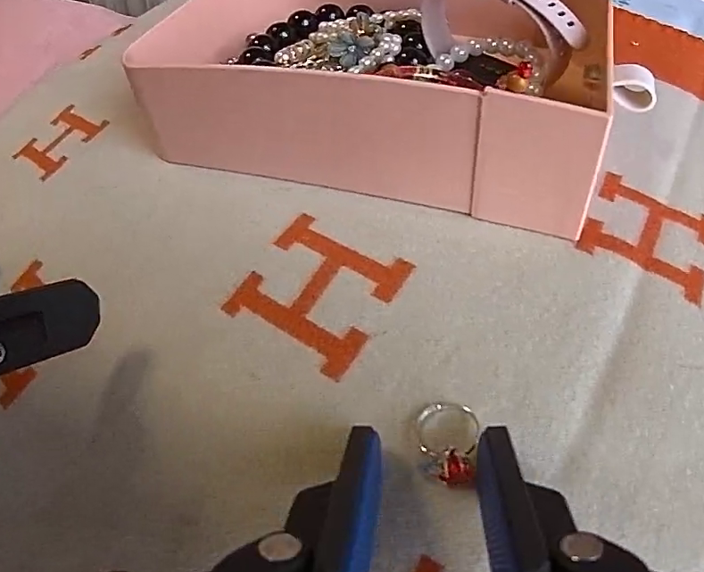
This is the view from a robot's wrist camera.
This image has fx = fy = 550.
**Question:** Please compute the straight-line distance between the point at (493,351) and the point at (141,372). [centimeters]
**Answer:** 10.1 centimeters

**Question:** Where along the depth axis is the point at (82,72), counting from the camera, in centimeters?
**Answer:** 28.3 centimeters

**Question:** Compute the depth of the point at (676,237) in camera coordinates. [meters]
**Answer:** 0.160 meters

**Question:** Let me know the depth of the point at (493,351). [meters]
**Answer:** 0.143 meters

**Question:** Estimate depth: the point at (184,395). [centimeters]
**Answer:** 14.5 centimeters

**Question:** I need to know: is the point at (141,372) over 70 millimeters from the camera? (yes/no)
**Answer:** yes

